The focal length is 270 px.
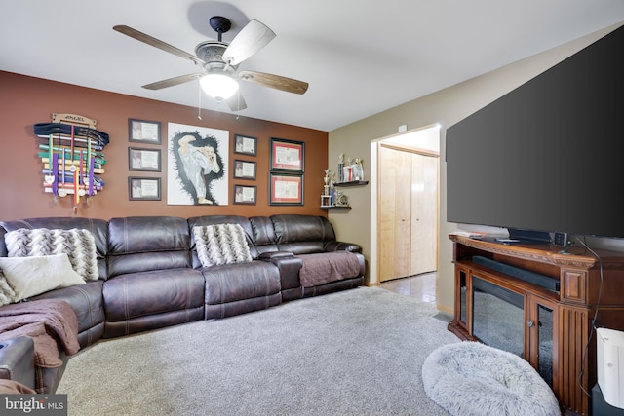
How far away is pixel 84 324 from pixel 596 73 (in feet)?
11.5

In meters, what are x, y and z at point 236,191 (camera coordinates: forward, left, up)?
(3.95, 1.10, 0.24)

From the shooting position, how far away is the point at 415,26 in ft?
6.44

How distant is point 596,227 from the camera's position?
1.30 m

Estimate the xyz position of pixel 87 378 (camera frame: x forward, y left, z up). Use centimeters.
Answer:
(175, 144, -110)

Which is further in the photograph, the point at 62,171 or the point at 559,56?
the point at 62,171

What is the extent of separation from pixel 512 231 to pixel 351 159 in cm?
262

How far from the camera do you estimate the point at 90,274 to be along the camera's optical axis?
8.11 ft

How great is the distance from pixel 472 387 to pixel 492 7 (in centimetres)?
232

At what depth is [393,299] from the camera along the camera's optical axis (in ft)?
10.9

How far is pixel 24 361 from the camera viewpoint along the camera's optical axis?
1200 millimetres

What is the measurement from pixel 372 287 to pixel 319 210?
160 cm

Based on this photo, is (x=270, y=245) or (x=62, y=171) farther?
(x=270, y=245)

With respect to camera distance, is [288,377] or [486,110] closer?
[288,377]

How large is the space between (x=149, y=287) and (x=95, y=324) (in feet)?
1.43

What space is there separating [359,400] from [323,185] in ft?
11.6

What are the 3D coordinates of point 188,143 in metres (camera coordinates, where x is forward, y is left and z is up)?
(3.57, 1.62, 0.85)

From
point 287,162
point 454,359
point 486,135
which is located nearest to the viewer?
point 454,359

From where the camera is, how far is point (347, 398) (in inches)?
62.2

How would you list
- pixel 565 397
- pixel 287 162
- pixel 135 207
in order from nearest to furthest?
pixel 565 397, pixel 135 207, pixel 287 162

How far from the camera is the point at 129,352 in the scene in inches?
81.9

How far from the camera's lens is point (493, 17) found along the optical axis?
6.05ft

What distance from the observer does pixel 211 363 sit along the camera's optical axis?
6.33 feet
